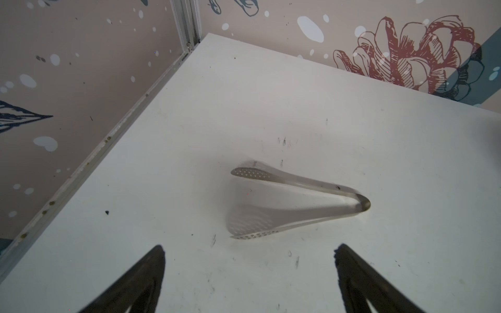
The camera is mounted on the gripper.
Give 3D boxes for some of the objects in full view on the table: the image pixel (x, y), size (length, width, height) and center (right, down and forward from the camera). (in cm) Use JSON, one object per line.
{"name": "metal tongs", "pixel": [247, 222], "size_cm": [18.5, 8.8, 1.7], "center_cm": [6.0, 4.0, 23.4]}

